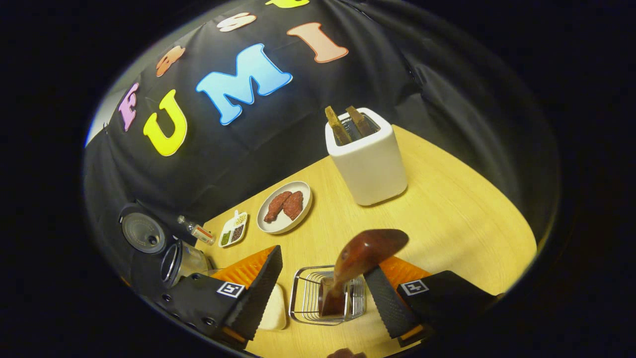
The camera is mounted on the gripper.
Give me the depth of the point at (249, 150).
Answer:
It's 0.248 m away.
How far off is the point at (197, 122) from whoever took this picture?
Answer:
0.199 m, roughly.
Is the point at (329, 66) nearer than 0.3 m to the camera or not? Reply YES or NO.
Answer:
YES
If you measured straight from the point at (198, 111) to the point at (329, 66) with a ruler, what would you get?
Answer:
Estimated: 0.236 m.
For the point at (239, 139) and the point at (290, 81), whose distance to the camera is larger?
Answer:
The point at (239, 139), it's more distant.
